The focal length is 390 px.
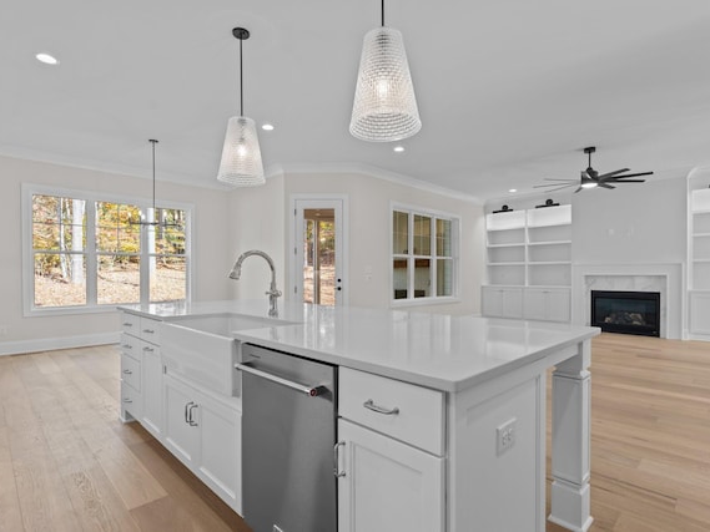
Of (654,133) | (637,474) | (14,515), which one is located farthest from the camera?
(654,133)

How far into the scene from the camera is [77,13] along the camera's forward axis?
2363 millimetres

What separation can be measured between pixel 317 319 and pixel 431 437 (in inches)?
44.8

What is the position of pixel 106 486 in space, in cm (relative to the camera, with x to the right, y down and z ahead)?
(-129, 115, 203)

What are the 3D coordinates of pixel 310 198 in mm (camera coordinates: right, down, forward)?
(-658, -980, 5713)

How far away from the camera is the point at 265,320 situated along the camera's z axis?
2177mm

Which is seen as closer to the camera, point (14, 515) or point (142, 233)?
point (14, 515)

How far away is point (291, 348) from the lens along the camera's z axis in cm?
136

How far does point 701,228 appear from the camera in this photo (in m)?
6.31

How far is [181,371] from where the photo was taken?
6.64 feet

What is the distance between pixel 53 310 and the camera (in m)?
5.25

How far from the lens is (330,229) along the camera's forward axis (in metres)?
5.76

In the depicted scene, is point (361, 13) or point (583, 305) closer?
point (361, 13)

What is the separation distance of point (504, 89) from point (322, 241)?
3.17 metres

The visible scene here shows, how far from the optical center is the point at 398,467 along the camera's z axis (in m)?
1.06

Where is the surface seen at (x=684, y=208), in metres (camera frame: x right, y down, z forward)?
(5.18, -0.90, 6.22)

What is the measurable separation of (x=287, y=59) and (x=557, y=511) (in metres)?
3.17

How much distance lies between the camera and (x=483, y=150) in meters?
5.13

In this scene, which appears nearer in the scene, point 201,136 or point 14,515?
point 14,515

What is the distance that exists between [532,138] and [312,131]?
260 cm

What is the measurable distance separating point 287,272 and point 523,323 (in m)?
4.21

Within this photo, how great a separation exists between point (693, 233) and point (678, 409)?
445 cm

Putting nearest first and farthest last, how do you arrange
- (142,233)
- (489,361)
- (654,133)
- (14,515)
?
(489,361) < (14,515) < (654,133) < (142,233)
